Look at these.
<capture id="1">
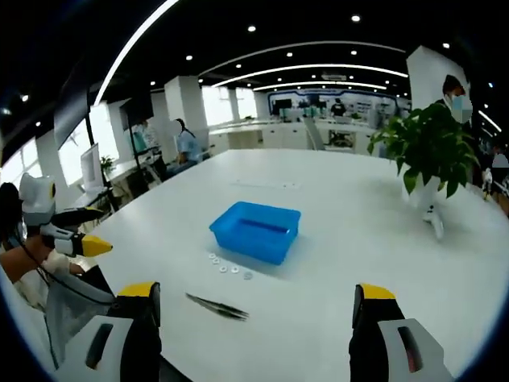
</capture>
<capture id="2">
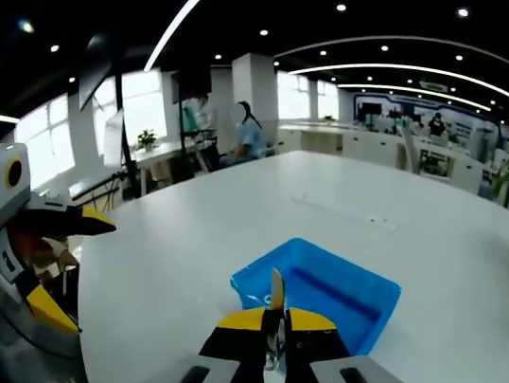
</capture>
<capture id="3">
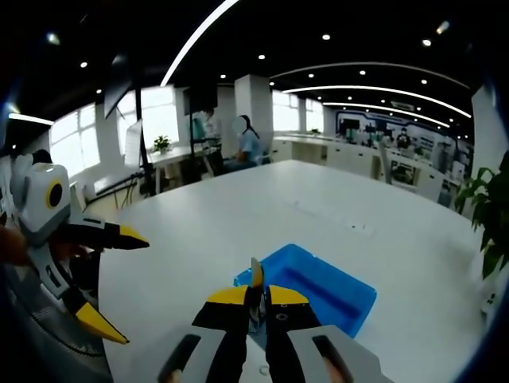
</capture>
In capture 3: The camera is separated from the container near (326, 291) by 224 millimetres.
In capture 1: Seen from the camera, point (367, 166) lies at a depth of 709 millimetres.
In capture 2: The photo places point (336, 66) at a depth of 3815 millimetres.
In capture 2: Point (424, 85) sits 2976 millimetres from the camera.
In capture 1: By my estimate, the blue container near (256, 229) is 398 millimetres from the camera.
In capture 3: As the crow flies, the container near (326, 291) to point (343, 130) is 5577 millimetres.
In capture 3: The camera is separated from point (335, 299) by 209 millimetres.
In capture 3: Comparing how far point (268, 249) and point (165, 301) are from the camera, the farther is point (268, 249).
